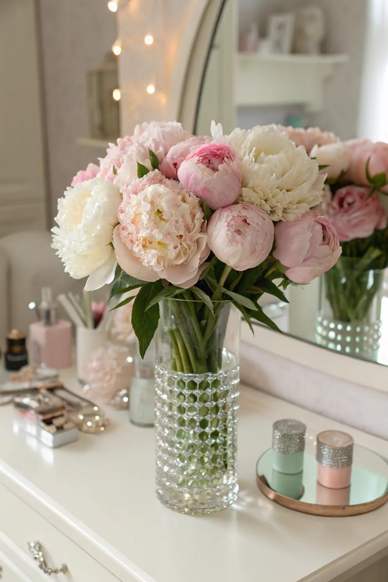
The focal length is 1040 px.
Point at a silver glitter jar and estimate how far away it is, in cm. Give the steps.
Pixel: (288, 446)
Endpoints: (288, 474), (289, 418)
Apparent size = sqrt((289 - 288)^2 + (474 - 418)^2) = 56 px
Real size ≈ 7.0 cm
Distance from the camera = focal length * real size / apparent size = 1040 * 7.0 / 56 = 130.0 cm
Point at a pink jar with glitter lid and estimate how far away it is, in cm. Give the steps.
Pixel: (334, 459)
Endpoints: (334, 431), (334, 488)
Apparent size = 488 - 431 = 57 px
Real size ≈ 7.1 cm
Distance from the camera = focal length * real size / apparent size = 1040 * 7.1 / 57 = 129.5 cm
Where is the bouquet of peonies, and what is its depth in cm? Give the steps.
Pixel: (196, 224)
Endpoints: (55, 238), (331, 215)
Apparent size = sqrt((331 - 55)^2 + (238 - 215)^2) = 277 px
Real size ≈ 29.2 cm
Distance from the camera = focal length * real size / apparent size = 1040 * 29.2 / 277 = 109.6 cm
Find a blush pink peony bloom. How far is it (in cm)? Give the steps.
Pixel: (161, 232)
Endpoints: (145, 176), (175, 284)
Apparent size = sqrt((175 - 145)^2 + (284 - 176)^2) = 112 px
Real size ≈ 11.6 cm
Distance from the camera = focal length * real size / apparent size = 1040 * 11.6 / 112 = 107.7 cm
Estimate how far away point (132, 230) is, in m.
1.06
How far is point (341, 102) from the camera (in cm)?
139.4
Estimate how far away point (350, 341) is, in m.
1.43
